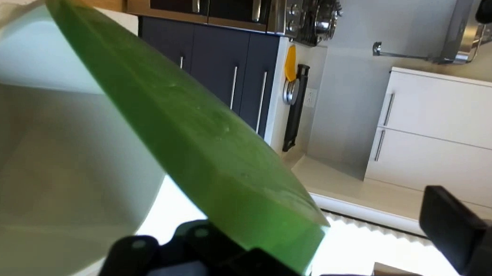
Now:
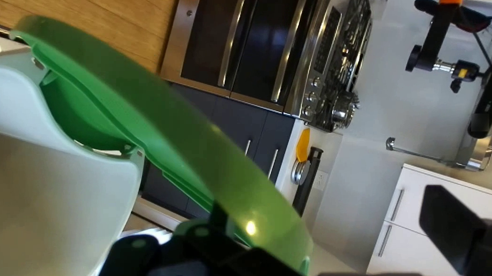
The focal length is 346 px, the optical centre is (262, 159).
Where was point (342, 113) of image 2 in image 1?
[324, 24]
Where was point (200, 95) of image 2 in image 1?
[176, 26]
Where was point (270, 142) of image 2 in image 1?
[257, 65]
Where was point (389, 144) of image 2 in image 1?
[376, 50]
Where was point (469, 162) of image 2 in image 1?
[457, 56]
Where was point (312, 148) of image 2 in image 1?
[299, 65]
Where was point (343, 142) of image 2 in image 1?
[328, 55]
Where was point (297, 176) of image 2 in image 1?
[289, 96]
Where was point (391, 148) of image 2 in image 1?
[378, 53]
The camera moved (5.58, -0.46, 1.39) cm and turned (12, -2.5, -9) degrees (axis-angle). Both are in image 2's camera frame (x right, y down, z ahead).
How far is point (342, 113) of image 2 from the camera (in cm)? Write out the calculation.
Match in image 1: (324, 24)
Lens distortion: small
Without the rotation = (324, 24) rotated by (-12, 2.5, 9) degrees = (350, 113)
Parallax in x = 350 - 342 = 8 px, too small to triangulate
Estimated depth ≈ 201.0 cm
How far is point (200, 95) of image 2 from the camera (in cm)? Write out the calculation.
Match in image 1: (176, 26)
Lens distortion: small
Without the rotation = (176, 26) rotated by (-12, 2.5, 9) degrees = (211, 95)
Parallax in x = 211 - 200 = 11 px
Pixels from centre = 211 - 262 = -51 px
Depth = (focal length × move right - pixels from centre × move ahead) / parallax = (346 × 5.58 - (-51) × 1.39) / 11 = (1930.68 - (-70.89)) / 11 = 2001.57 / 11 = 182.0 cm
